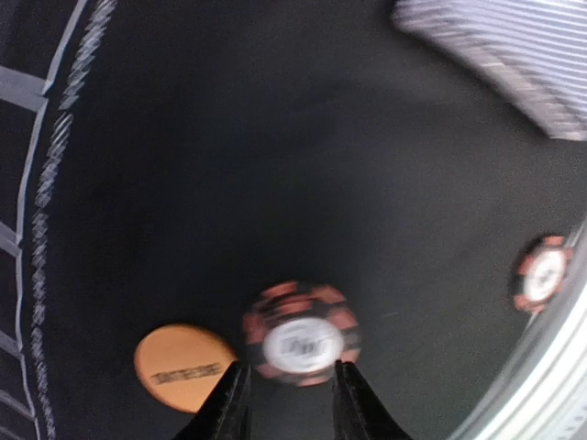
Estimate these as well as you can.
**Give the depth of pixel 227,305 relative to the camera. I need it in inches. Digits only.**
4.7

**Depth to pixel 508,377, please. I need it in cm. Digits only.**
12.5

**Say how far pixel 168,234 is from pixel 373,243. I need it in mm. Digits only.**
77

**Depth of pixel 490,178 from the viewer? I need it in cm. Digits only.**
10.6

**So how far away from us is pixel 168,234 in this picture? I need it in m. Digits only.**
0.113

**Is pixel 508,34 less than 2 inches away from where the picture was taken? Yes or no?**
no

